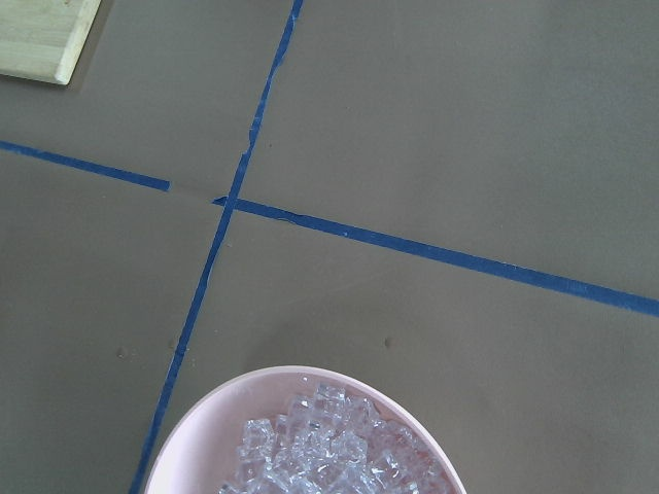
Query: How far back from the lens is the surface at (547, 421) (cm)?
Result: About 30.8 cm.
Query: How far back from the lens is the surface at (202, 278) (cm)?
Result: About 42.0 cm.
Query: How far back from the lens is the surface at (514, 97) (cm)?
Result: About 35.5 cm.
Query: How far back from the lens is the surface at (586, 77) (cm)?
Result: About 34.0 cm.
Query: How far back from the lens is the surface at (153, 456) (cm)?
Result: About 40.3 cm.
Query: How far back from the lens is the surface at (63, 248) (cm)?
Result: About 48.6 cm.
